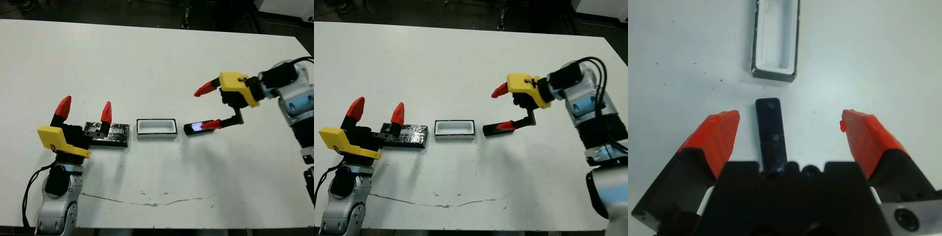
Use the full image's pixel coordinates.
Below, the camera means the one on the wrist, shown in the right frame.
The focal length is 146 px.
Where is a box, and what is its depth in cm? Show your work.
Location: (775, 39)
Endpoints: (753, 38), (797, 41)
Size in the image = √((797 - 753)² + (41 - 38)²) = 44 px
True size ≈ 4.8 cm
Depth = focal length × true size / size in the image = 146 × 4.8 / 44 = 15.9 cm
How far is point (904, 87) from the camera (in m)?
0.229
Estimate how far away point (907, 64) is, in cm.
23.0
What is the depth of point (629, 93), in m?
0.140
